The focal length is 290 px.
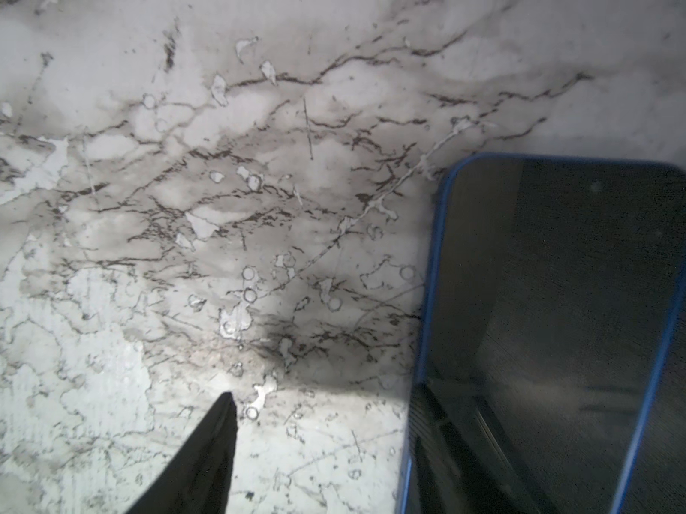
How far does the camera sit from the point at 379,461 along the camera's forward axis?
0.121 metres

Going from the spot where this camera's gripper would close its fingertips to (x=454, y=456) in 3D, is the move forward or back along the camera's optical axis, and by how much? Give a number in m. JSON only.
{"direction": "back", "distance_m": 0.024}

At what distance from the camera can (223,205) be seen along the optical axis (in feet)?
0.337

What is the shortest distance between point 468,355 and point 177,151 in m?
0.124

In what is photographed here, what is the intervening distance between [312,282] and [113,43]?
10.9cm

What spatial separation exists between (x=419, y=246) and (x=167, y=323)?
0.102 meters

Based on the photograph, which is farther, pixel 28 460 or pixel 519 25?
pixel 28 460

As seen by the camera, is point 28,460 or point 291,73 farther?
point 28,460

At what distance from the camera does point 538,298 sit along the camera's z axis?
0.103m

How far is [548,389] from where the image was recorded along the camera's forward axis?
4.30 inches

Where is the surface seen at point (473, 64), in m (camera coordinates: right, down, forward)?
(0.042, -0.059, 0.098)

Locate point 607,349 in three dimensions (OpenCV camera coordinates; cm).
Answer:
(8.5, 2.8, 10.7)

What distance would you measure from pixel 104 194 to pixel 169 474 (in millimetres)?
97

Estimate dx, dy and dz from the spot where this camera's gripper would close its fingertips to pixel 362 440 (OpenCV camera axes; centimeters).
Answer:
(2.0, 2.1, 2.5)

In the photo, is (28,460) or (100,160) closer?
(100,160)

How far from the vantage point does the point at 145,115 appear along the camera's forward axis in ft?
0.316

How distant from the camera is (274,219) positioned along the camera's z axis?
0.104 m

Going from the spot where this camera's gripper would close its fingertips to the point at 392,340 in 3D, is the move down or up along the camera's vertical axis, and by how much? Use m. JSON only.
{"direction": "up", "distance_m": 0.018}

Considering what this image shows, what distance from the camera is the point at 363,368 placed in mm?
115

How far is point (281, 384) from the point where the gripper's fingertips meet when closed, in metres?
0.023

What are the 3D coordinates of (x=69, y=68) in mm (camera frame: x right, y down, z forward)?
(-102, -66, 92)

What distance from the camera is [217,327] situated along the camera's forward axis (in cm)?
11.0

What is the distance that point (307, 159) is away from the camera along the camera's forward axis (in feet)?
0.331

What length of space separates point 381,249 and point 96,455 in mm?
152
